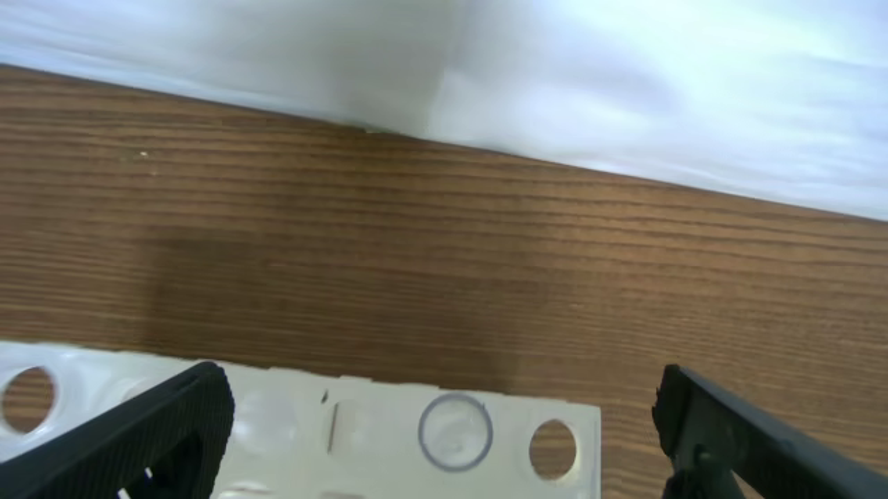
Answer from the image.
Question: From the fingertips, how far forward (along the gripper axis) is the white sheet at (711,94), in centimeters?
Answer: 15.7cm

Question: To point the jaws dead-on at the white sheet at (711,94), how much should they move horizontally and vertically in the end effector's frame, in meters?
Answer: 0.126m right / 0.038m up

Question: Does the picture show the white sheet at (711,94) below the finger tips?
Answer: no

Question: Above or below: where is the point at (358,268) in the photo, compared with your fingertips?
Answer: above

